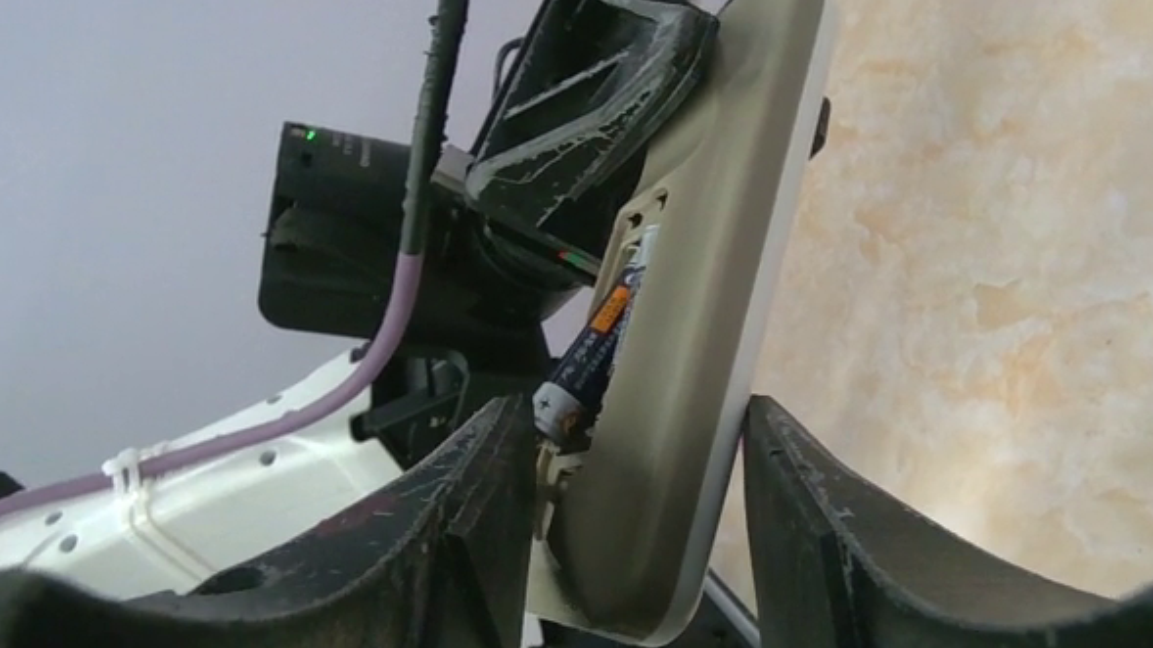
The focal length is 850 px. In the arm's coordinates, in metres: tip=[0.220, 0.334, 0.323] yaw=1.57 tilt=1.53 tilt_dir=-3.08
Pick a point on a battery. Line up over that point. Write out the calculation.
Battery: at (568, 396)
Spot straight below the gripper: (635, 412)
Gap right in the image ≈ -0.010 m
Gap up in the image ≈ 0.005 m
Image right, in the arm's axes = (cos(yaw), sin(yaw)) = (cos(1.57), sin(1.57)) = (0.001, 1.000)
Image up, in the arm's axes = (-sin(yaw), cos(yaw)) = (-1.000, 0.001)
Move = gap right × image right + gap up × image up = -0.010 × (0.001, 1.000) + 0.005 × (-1.000, 0.001) = (-0.005, -0.010) m
New position = tip + move = (0.220, 0.334) + (-0.005, -0.010) = (0.215, 0.324) m
Length of the move = √((-0.005)² + (-0.010)²) = 0.011 m
Lined up already (within 0.02 m)? 0.011 < 0.02, so yes
